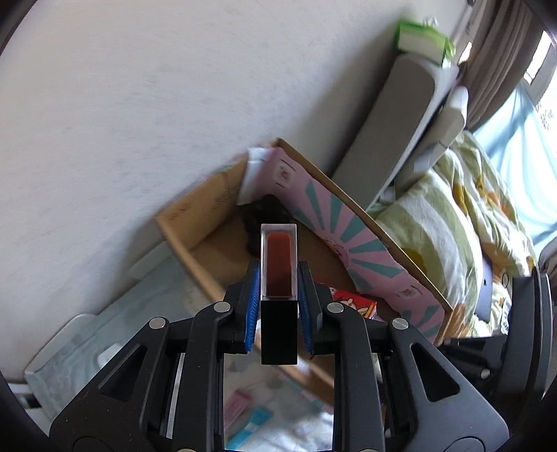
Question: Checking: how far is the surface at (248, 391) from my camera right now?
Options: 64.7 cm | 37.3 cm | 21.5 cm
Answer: 21.5 cm

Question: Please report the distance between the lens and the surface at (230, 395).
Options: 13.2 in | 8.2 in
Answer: 8.2 in

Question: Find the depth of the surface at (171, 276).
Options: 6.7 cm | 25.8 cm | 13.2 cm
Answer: 25.8 cm

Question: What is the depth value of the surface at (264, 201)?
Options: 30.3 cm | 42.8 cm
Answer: 30.3 cm

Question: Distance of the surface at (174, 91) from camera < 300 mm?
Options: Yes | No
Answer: Yes

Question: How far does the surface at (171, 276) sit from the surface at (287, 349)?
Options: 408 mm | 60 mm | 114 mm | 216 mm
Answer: 216 mm

